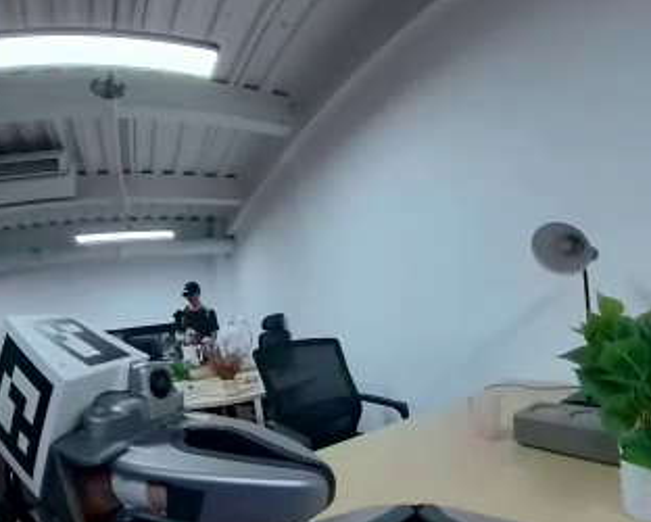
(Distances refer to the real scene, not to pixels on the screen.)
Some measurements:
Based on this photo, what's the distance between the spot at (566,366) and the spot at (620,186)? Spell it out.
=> Sixty centimetres
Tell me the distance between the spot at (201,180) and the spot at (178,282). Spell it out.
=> One hundred fifty-eight centimetres
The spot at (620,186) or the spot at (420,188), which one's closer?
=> The spot at (620,186)
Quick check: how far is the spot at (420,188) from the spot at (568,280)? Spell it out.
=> Eighty-two centimetres
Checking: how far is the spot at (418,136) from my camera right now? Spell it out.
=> One hundred fifty centimetres
